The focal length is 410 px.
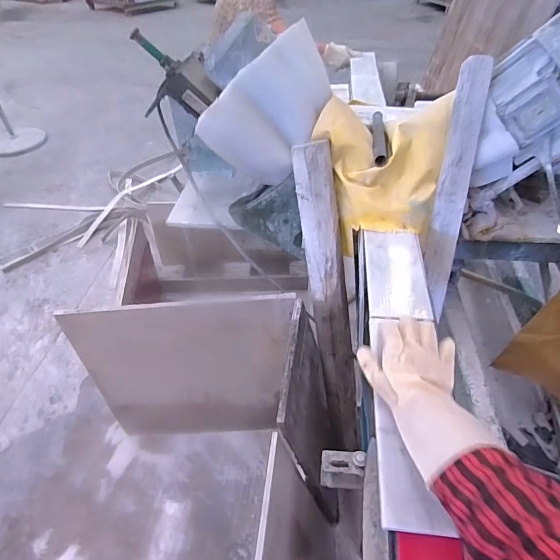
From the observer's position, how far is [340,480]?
84.1 cm

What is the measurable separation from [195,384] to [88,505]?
45.9cm

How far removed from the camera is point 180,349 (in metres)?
1.086

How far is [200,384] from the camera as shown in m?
1.178

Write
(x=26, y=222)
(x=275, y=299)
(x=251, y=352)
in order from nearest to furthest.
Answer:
(x=275, y=299) → (x=251, y=352) → (x=26, y=222)

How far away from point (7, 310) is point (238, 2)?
163.4cm

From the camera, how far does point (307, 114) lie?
0.844 meters

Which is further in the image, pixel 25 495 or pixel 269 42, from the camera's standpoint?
pixel 25 495

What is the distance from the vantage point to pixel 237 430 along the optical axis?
4.129 ft

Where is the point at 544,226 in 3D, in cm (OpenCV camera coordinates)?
(61.1, -12.3, 93.7)

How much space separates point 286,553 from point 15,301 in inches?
63.13

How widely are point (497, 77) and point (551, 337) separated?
0.654m

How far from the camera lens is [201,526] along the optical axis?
1137 millimetres

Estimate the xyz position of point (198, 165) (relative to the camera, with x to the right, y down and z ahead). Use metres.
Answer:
(-0.230, -0.322, 1.138)

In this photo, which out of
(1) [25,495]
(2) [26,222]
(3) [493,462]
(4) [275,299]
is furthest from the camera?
(2) [26,222]

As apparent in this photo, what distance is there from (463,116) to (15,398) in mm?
1608

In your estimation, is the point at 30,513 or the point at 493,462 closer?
the point at 493,462

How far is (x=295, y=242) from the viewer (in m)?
0.952

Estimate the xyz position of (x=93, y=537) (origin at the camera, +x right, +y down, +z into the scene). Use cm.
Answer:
(-51.1, 70.4, 111.0)

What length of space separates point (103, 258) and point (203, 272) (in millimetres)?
571

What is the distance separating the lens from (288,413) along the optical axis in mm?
763

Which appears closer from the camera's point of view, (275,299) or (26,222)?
(275,299)

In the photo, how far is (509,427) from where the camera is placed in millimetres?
1344
